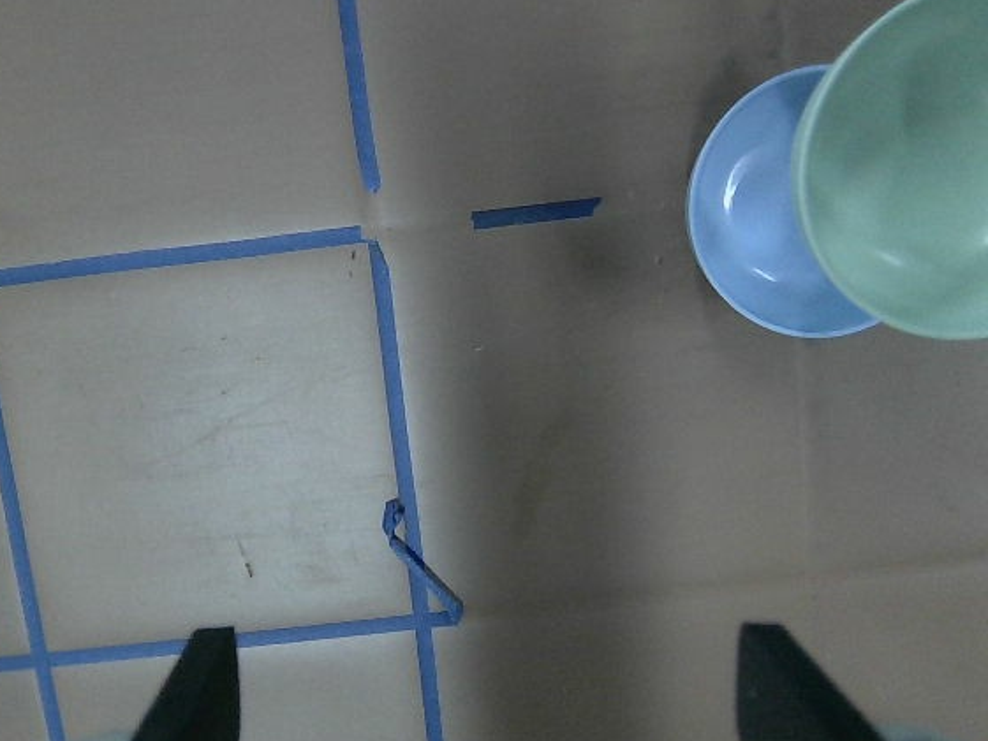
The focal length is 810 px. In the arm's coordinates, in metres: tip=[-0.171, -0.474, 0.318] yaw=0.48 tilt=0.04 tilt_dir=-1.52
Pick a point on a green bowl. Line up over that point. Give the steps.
Green bowl: at (892, 134)
Spot straight below the gripper: (459, 361)
Gap right in the image ~ 0.197 m
Gap up in the image ~ 0.118 m
Image right, in the arm's axes = (cos(yaw), sin(yaw)) = (cos(0.48), sin(0.48)) = (0.887, 0.462)
Image up, in the arm's axes = (-sin(yaw), cos(yaw)) = (-0.462, 0.887)
Move = gap right * image right + gap up * image up = 0.197 * (0.887, 0.462) + 0.118 * (-0.462, 0.887) = (0.120, 0.196) m
Goal = tip + move = (-0.171, -0.474) + (0.120, 0.196) = (-0.051, -0.278) m
Distance to move = sqrt(0.120**2 + 0.196**2) = 0.230 m
Lined up before the move (within 0.02 m)? 0.230 >= 0.02, so no
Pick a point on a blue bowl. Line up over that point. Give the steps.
Blue bowl: at (754, 257)
Spot straight below the gripper: (459, 361)
Gap right in the image ~ 0.166 m
Gap up in the image ~ 0.060 m
Image right, in the arm's axes = (cos(yaw), sin(yaw)) = (cos(0.48), sin(0.48)) = (0.887, 0.462)
Image up, in the arm's axes = (-sin(yaw), cos(yaw)) = (-0.462, 0.887)
Move = gap right * image right + gap up * image up = 0.166 * (0.887, 0.462) + 0.060 * (-0.462, 0.887) = (0.120, 0.130) m
Goal = tip + move = (-0.171, -0.474) + (0.120, 0.130) = (-0.051, -0.344) m
Distance to move = sqrt(0.120**2 + 0.130**2) = 0.177 m
Lined up before the move (within 0.02 m)? 0.177 >= 0.02, so no
